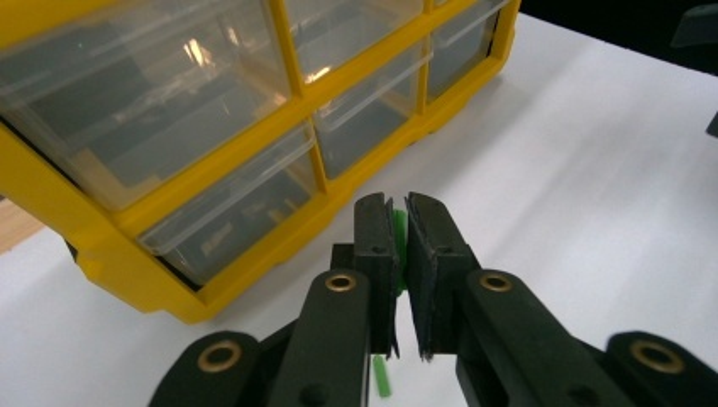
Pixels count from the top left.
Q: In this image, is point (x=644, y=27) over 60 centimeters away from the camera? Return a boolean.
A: True
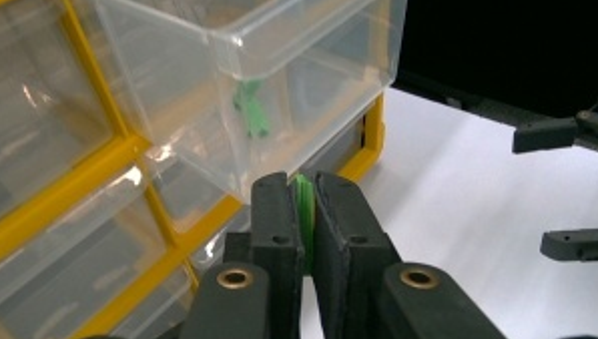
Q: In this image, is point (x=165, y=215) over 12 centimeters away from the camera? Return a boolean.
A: True
